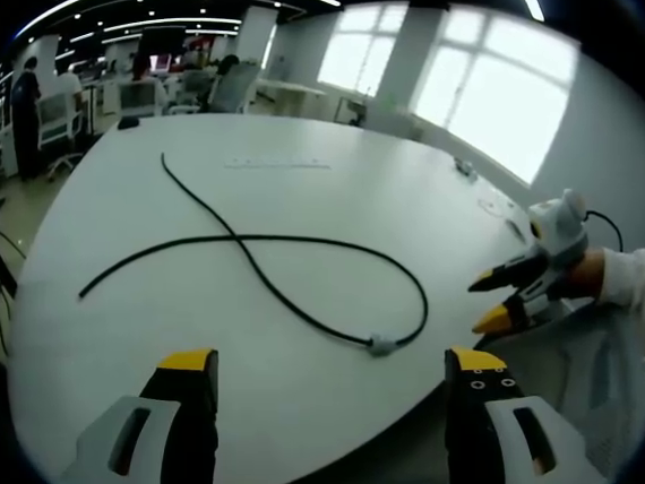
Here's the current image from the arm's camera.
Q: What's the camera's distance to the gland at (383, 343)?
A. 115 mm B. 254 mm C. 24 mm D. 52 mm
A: B
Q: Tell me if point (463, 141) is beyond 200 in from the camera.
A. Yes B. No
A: B
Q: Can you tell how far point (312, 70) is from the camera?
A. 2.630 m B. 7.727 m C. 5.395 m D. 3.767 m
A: D
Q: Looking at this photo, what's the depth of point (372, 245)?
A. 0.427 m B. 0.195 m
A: A
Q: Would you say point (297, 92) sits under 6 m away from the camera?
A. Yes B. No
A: A
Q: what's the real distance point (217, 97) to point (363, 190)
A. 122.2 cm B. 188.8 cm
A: A
